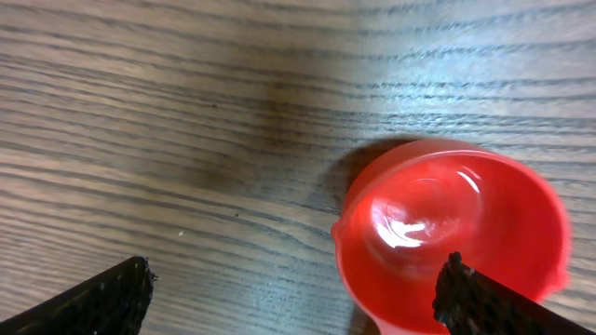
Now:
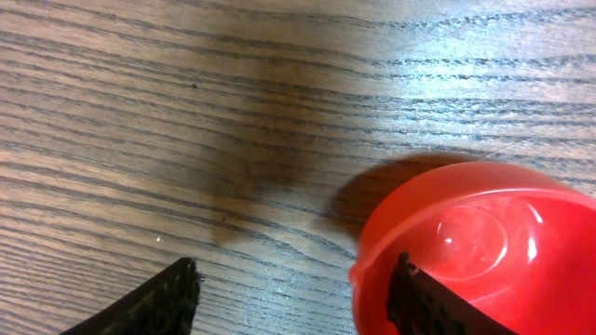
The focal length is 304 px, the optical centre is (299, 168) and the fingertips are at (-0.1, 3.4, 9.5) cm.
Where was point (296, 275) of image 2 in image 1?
[297, 262]
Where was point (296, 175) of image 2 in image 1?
[297, 177]
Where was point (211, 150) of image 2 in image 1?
[227, 157]
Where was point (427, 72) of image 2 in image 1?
[399, 93]
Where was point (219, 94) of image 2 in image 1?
[234, 112]
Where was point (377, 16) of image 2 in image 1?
[359, 51]
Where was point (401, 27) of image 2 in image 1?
[378, 59]
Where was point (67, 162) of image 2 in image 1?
[106, 169]
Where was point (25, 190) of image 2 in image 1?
[68, 193]
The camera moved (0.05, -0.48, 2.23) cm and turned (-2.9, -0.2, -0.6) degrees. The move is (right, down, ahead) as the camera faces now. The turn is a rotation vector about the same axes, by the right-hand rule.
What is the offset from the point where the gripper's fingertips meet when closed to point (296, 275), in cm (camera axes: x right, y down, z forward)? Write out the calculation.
Match in image 1: (297, 262)
Lens distortion: small
Without the rotation = (297, 262) rotated by (2.9, 0.2, 0.6) degrees = (297, 245)
Disparity in y = 245 - 275 = -30 px
Pixels from centre = 245 - 168 = 77 px
Depth = (focal length * move down - pixels from centre * move ahead) / disparity = (304 * (-0.48) - 77 * 2.23) / (-30) = (-145.92 - 171.71) / (-30) = -317.63 / (-30) = 10.6 cm
Right of the camera = (x - centre x) * depth / focal length = (296 - 299) * 10.6 / 304 = -0.1 cm
Down from the camera = (y - centre y) * depth / focal length = (275 - 168) * 10.6 / 304 = 3.7 cm
Offset = (right, down, depth) - fingertips = (-0.1, 3.7, 10.6) - (-0.1, 3.4, 9.5) = (0.0, 0.3, 1.1) cm
Would closing now pinch that exact spot? maybe
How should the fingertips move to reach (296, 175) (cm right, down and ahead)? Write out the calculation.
Match in image 1: (297, 177)
Lens distortion: small
Without the rotation = (297, 177) rotated by (2.9, 0.2, 0.6) degrees = (298, 162)
Disparity in y = 162 - 175 = -13 px
Pixels from centre = 162 - 168 = -6 px
Depth = (focal length * move down - pixels from centre * move ahead) / disparity = (304 * (-0.48) - (-6) * 2.23) / (-13) = (-145.92 - (-13.38)) / (-13) = -132.54 / (-13) = 10.2 cm
Right of the camera = (x - centre x) * depth / focal length = (296 - 299) * 10.2 / 304 = -0.1 cm
Down from the camera = (y - centre y) * depth / focal length = (175 - 168) * 10.2 / 304 = 0.2 cm
Offset = (right, down, depth) - fingertips = (-0.1, 0.2, 10.2) - (-0.1, 3.4, 9.5) = (0.0, -3.2, 0.7) cm
Would closing now pinch that exact spot? no
